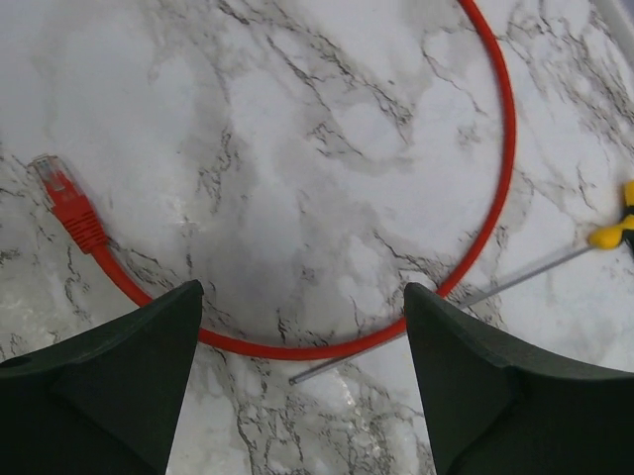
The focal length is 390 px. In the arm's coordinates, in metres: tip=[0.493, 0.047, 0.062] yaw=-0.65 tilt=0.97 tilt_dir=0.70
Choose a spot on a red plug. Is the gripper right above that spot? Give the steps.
Red plug: pixel (73, 210)
Going straight down, the gripper lands at: (279, 285)
Error right in the image ≈ -0.089 m
Error up in the image ≈ 0.033 m
Image right, in the arm's axes = (cos(yaw), sin(yaw)) = (cos(-0.65), sin(-0.65)) = (0.796, -0.605)
Image up, in the arm's axes = (-sin(yaw), cos(yaw)) = (0.605, 0.796)
Move = error right × image right + error up × image up = -0.089 × (0.796, -0.605) + 0.033 × (0.605, 0.796) = (-0.051, 0.080) m
New position = tip + move = (0.493, 0.047) + (-0.051, 0.080) = (0.442, 0.127) m
Length of the move = √((-0.051)² + 0.080²) = 0.095 m
Lined up (within 0.02 m)? 0.095 ≥ 0.02, so no
